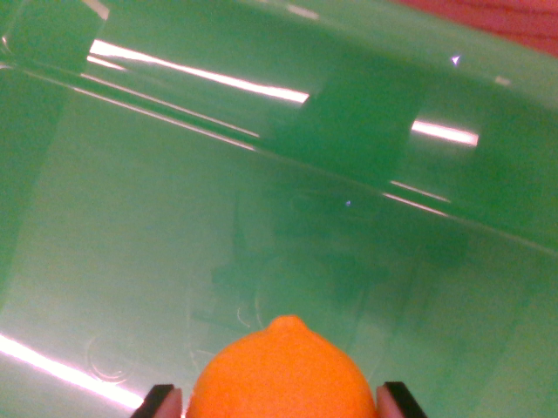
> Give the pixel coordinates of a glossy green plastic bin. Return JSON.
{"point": [174, 218]}
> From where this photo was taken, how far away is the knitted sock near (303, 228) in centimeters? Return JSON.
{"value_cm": null}
